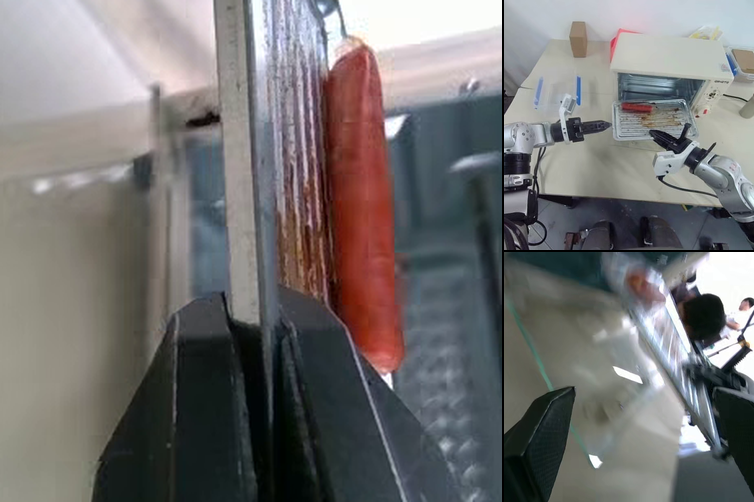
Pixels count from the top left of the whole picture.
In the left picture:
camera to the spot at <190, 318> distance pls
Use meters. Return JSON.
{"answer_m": 0.076}
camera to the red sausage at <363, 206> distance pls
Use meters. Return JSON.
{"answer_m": 0.161}
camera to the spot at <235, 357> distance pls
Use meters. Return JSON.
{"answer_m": 0.070}
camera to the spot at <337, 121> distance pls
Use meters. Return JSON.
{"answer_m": 0.174}
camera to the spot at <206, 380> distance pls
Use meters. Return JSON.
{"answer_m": 0.067}
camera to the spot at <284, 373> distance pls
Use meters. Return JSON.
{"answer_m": 0.071}
